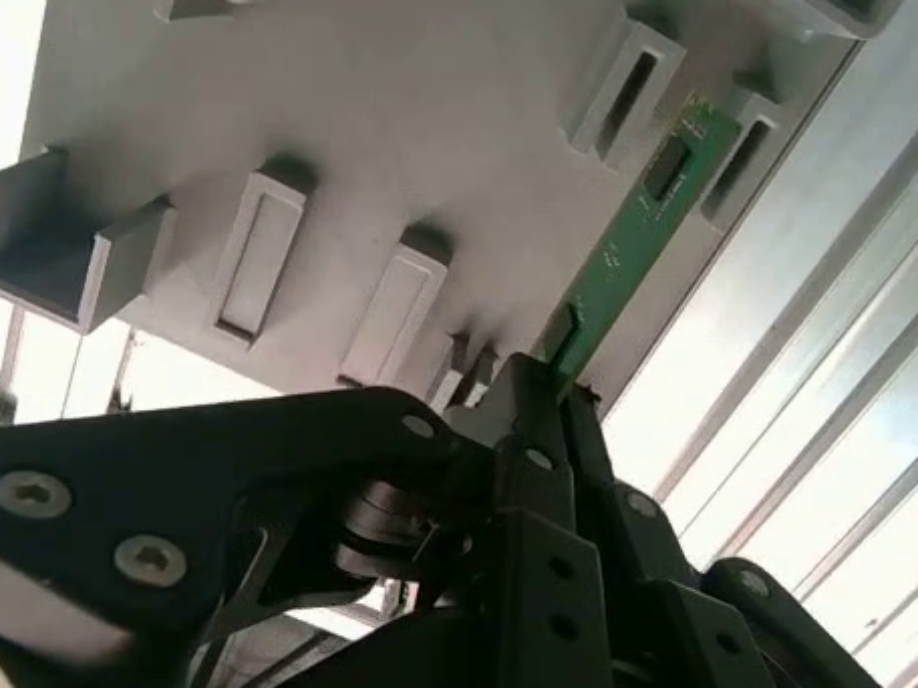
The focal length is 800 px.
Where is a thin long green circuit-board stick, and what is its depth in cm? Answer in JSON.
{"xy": [637, 236], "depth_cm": 16.1}
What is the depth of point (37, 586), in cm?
6.7
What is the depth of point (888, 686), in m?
0.359
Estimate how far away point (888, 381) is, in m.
0.280
